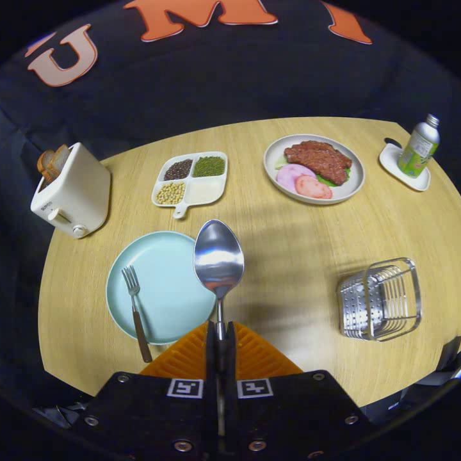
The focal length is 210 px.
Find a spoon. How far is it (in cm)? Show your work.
Pixel: (218, 251)
Edges: (202, 284), (243, 270)
Size in pixels = √((243 - 202)² + (284 - 270)²) = 43 px
Actual size ≈ 3.3 cm
Depth = focal length × actual size / size in pixels = 210 × 3.3 / 43 = 16.1 cm
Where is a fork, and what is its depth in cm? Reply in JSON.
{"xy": [129, 274], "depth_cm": 36.0}
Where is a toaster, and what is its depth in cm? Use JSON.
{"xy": [70, 200], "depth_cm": 33.8}
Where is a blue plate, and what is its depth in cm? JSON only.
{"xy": [175, 301], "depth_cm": 32.4}
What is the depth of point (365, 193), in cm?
34.8
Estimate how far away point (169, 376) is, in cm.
7.3
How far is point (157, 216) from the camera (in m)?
0.429
